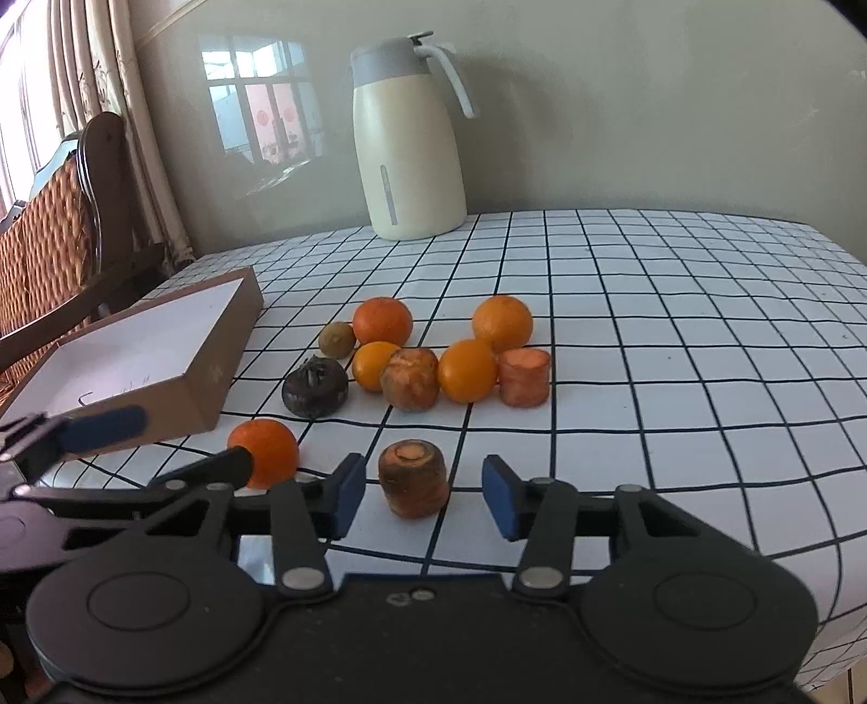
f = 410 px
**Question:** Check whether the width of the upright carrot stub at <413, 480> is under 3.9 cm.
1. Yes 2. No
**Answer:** 1

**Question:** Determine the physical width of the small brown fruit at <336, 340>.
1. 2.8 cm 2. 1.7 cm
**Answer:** 1

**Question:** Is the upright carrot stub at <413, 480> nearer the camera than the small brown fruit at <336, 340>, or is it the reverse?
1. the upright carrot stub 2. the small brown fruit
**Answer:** 1

